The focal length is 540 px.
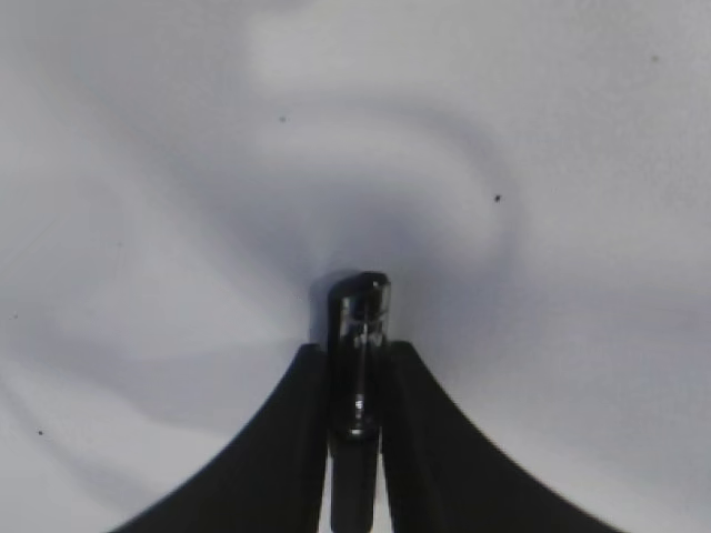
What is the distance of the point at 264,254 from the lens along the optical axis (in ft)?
0.379

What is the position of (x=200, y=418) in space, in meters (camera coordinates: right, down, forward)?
(-0.039, 0.043, 0.137)

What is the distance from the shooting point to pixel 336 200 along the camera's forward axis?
10.8cm

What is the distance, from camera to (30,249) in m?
0.126

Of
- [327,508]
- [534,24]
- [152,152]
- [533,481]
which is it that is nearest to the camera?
[533,481]

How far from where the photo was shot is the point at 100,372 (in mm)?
137

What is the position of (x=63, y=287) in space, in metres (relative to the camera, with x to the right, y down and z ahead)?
(-0.069, 0.010, 0.128)

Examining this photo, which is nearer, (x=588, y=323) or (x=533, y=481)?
(x=533, y=481)

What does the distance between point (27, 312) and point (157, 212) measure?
0.156 feet

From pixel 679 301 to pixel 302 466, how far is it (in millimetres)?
77

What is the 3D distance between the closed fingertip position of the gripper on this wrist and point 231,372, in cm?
3.1

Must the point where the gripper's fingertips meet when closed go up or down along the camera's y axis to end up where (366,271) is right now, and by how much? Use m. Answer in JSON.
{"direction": "up", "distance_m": 0.020}

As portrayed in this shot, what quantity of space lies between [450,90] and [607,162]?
30mm

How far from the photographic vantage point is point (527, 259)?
10.6 cm

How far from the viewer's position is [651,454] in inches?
4.69

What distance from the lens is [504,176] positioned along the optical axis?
0.101m

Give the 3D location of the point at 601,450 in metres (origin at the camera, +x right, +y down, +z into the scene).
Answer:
(0.053, 0.045, 0.121)

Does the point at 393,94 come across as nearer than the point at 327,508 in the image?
Yes

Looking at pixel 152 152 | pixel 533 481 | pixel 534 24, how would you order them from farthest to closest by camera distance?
pixel 152 152 > pixel 534 24 > pixel 533 481

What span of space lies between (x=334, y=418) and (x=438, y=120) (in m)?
0.064

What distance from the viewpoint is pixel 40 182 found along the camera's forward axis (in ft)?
0.387

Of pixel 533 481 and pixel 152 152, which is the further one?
pixel 152 152

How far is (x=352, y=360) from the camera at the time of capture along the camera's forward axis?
11.1 centimetres

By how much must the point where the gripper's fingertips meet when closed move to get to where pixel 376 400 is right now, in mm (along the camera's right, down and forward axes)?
(5, 7, -8)

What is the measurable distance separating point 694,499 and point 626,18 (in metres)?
0.104

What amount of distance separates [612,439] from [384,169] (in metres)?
0.077

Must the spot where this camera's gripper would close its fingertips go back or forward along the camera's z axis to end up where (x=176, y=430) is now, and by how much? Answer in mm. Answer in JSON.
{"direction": "forward", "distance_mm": 19}
